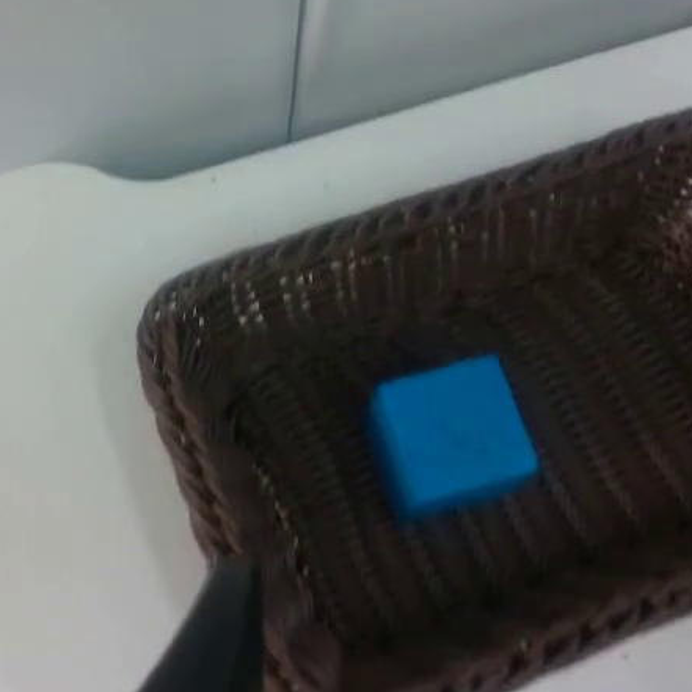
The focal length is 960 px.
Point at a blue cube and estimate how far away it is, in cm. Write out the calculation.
Pixel: (452, 430)
Edge pixels: (380, 455), (519, 417)
Apparent span = √((519 − 380)² + (455 − 417)²) = 144 px
True span ≈ 5.4 cm
Distance from the camera = focal length × true span ÷ apparent span = 960 × 5.4 ÷ 144 = 36.0 cm
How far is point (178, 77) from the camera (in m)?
0.463
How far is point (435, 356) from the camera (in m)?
0.436
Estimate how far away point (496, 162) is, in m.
0.490
